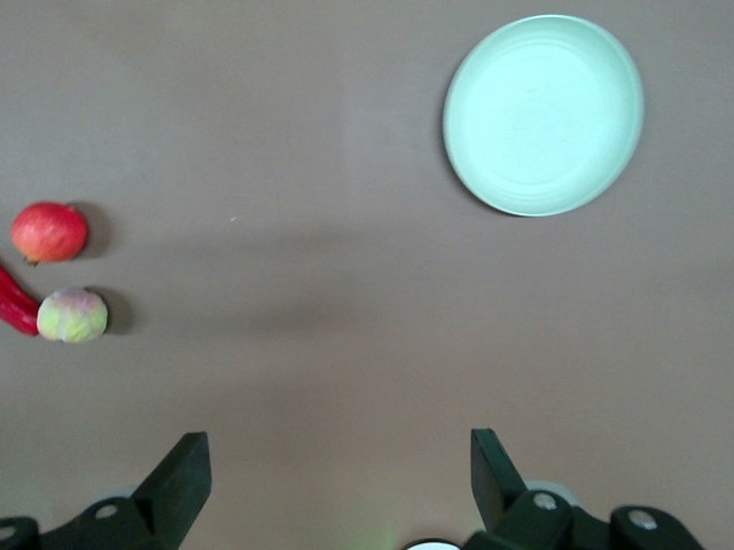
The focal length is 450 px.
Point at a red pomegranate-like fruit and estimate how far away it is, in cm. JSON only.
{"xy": [48, 233], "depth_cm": 53.1}
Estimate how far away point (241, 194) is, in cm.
57.3
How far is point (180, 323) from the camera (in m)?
0.619
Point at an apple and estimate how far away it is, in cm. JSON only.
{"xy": [72, 316], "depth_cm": 55.5}
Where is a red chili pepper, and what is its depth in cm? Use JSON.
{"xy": [15, 304], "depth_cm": 59.4}
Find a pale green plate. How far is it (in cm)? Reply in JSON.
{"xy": [544, 115], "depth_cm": 53.1}
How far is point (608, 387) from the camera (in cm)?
61.1
